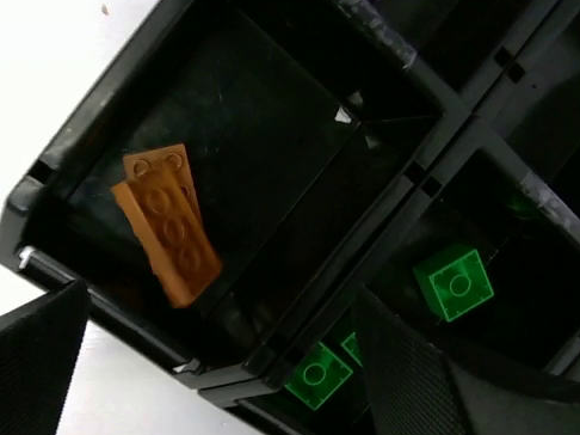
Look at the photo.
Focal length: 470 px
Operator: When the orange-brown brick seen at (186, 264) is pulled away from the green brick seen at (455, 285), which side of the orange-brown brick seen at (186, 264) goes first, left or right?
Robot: left
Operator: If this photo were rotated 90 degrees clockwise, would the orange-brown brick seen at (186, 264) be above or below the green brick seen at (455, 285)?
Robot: above
